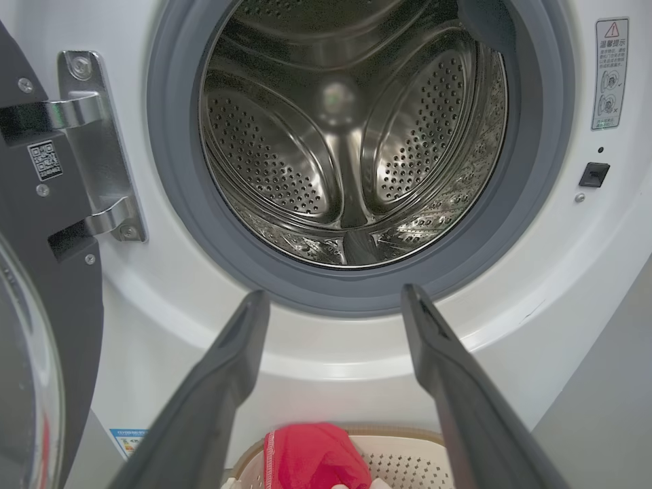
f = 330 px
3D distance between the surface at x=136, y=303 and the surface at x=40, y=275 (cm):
9.9
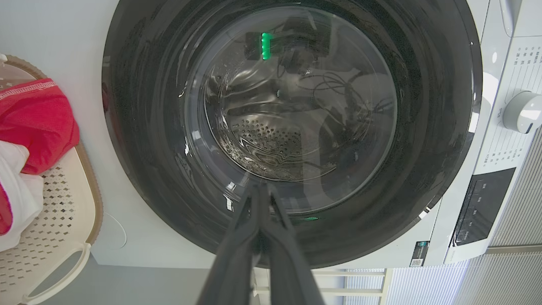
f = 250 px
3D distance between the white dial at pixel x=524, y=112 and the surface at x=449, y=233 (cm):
21.7
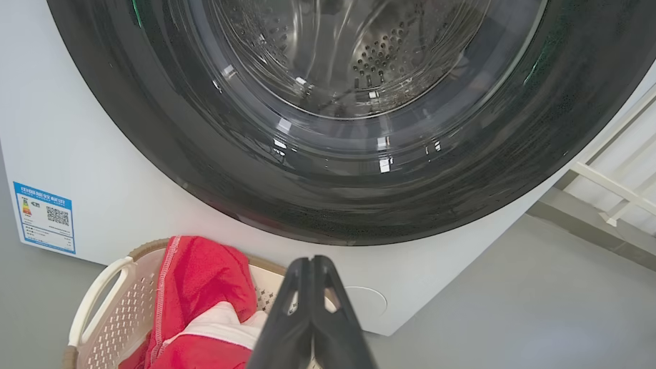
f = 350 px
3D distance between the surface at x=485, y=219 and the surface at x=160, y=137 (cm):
35.8
